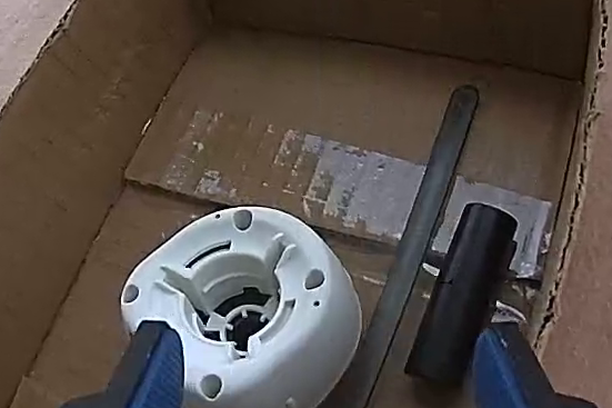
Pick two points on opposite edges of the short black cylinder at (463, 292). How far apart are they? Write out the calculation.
Actual size: about 5.5 cm
Edge pixels: (428, 388), (496, 207)
Size in the image = sqrt((496 - 428)^2 + (388 - 207)^2) = 193 px
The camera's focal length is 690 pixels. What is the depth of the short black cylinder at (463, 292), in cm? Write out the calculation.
Depth = focal length * actual size / size in the image = 690 * 5.5 / 193 = 19.7 cm
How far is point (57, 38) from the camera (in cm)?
21.8
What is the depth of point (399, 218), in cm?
21.8
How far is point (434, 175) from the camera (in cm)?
22.1
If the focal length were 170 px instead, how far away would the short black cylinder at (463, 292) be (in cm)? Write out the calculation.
Depth = focal length * actual size / size in the image = 170 * 5.5 / 193 = 4.8 cm
